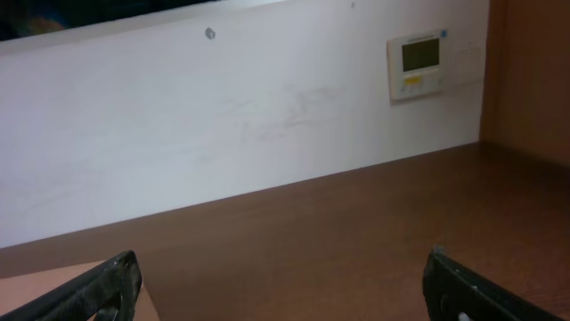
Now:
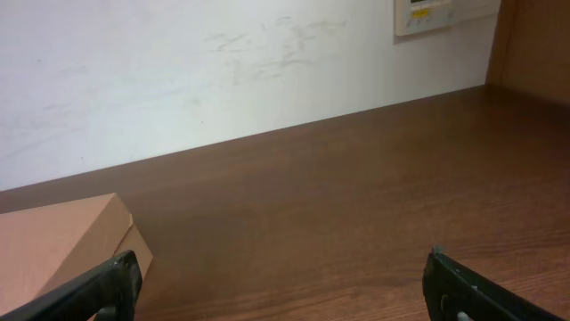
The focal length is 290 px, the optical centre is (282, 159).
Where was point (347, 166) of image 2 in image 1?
[350, 224]
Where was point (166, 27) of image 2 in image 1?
[182, 93]
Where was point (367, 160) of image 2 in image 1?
[369, 218]
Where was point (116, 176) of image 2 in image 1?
[124, 232]
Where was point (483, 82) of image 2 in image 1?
[477, 139]
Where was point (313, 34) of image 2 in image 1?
[315, 98]
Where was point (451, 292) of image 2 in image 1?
on the gripper
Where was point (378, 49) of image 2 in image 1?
[375, 111]
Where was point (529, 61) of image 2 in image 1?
[517, 122]
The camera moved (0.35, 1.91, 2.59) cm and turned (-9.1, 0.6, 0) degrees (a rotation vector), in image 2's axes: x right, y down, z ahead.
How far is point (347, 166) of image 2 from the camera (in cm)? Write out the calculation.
In image 1: (350, 224)
Lens distortion: small
Corrected for the turn = (350, 224) rotated by (9.1, -0.6, 0) degrees = (345, 177)
Shift in y = 177 − 166 = 11 px
Pixels from centre = 177 − 159 = 18 px
Depth = (focal length × move down − pixels from centre × move ahead) / shift = (290 × 1.91 − 18 × 2.59) / 11 = (553.9 − 46.62) / 11 = 507.28 / 11 = 46.1 cm
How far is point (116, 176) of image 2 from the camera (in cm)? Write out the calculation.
In image 1: (124, 232)
Lens distortion: small
Corrected for the turn = (124, 232) rotated by (9.1, -0.6, 0) degrees = (124, 185)
Shift in y = 185 − 176 = 9 px, too small to triangulate
Depth ≈ 57.0 cm
